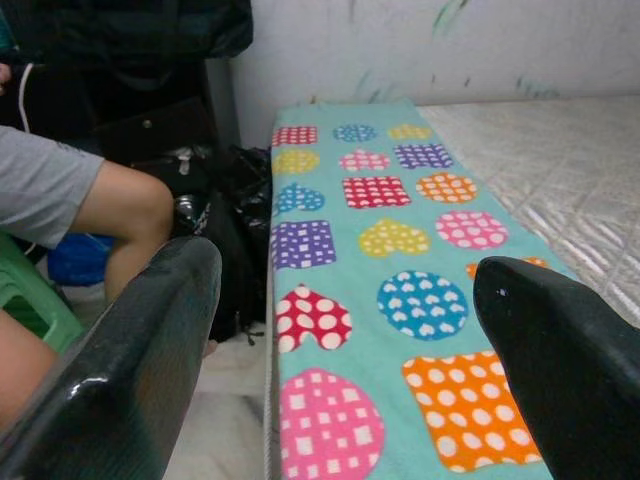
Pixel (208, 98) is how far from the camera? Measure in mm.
998 mm
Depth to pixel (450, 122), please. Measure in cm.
124.6 cm
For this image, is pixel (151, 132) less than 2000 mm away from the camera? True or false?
true
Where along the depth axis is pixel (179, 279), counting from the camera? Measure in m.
0.075 m
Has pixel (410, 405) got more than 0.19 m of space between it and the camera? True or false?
true
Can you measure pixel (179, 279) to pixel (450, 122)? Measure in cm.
129.2 cm
